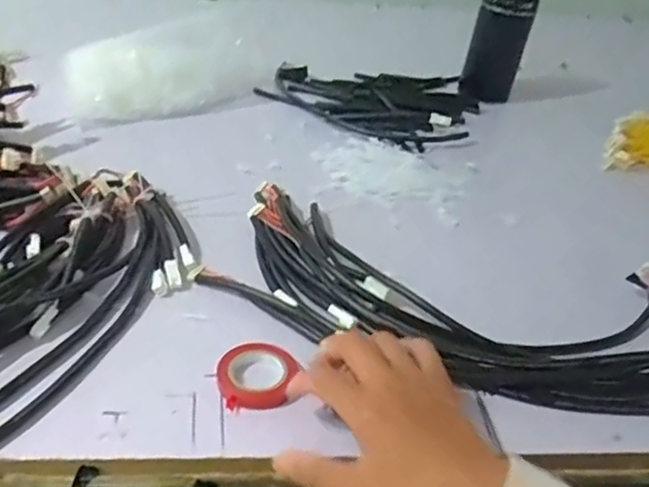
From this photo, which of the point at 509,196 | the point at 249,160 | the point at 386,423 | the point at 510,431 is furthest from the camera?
the point at 509,196

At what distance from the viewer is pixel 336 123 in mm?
860

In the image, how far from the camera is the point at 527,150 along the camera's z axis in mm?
902

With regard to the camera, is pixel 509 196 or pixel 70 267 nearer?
pixel 70 267

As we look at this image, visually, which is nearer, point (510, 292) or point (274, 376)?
point (274, 376)

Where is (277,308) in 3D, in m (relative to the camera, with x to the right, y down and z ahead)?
(-0.040, 0.055, 0.513)

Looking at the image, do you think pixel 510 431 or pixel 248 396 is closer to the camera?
pixel 248 396

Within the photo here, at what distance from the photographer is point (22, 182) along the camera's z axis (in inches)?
22.89

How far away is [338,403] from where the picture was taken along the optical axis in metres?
0.36

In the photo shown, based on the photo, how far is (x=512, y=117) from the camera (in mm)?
905

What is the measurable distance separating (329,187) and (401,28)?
0.95 meters

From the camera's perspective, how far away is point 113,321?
1.607 feet

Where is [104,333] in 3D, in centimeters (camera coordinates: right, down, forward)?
(-17.8, 7.3, 48.2)

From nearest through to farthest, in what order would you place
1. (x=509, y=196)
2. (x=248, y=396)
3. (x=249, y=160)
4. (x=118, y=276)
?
(x=248, y=396) → (x=118, y=276) → (x=249, y=160) → (x=509, y=196)

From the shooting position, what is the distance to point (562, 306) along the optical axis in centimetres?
100.1

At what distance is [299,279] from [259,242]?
0.219 feet

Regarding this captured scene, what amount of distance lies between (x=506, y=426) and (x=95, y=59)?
0.71 m

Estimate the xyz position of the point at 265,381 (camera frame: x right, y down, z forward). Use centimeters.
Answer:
(-4.4, 10.2, 44.1)

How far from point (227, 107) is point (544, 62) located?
2.081ft

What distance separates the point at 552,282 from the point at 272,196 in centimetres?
56.6

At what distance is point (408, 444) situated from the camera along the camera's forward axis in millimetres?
339

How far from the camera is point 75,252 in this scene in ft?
1.68

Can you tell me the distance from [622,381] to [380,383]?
21.8cm
